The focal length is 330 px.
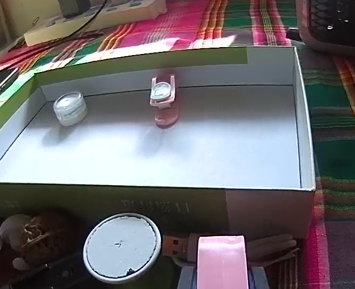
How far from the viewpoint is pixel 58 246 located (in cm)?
14.8

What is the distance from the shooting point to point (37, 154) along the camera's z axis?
245mm

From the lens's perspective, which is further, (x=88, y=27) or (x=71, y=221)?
(x=88, y=27)

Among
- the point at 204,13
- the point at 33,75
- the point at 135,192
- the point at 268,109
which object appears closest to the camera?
the point at 135,192

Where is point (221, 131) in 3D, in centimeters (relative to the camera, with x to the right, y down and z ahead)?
(2.9, -0.9, 21.8)

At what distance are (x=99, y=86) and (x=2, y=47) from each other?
478 mm

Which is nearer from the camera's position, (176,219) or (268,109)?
(176,219)

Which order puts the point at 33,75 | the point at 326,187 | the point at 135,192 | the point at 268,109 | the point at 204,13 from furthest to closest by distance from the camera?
the point at 204,13, the point at 33,75, the point at 268,109, the point at 326,187, the point at 135,192

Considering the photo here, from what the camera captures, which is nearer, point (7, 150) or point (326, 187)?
point (326, 187)

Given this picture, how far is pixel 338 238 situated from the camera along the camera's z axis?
0.459ft

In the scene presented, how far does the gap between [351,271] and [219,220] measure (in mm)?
67

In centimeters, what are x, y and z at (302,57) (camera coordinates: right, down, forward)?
(11.7, -8.7, 29.1)

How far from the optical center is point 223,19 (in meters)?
0.416

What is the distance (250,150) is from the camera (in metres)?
0.198

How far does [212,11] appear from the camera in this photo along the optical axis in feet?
1.495

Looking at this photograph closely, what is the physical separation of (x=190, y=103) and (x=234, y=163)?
0.076 m

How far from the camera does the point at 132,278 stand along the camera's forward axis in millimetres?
114

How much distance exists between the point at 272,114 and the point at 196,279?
148mm

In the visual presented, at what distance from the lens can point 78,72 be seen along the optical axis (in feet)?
0.934

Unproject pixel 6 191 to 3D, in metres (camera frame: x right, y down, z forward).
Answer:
(-0.102, 0.024, 0.172)

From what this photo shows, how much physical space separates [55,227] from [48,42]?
1.471ft

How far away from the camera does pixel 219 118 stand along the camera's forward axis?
0.754 ft

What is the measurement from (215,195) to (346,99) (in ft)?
0.520
